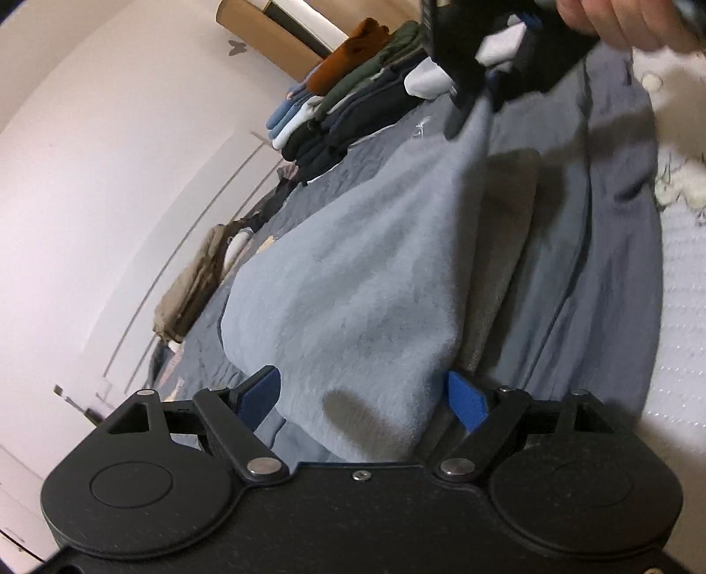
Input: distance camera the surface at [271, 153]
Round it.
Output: I'd say 193 cm.
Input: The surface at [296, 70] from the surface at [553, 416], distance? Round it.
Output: Around 240 cm.
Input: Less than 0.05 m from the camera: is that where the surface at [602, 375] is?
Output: No
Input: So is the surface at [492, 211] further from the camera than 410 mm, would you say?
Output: No
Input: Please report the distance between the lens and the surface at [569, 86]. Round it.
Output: The depth is 22 cm.
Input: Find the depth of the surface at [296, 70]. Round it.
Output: That's 186 cm.
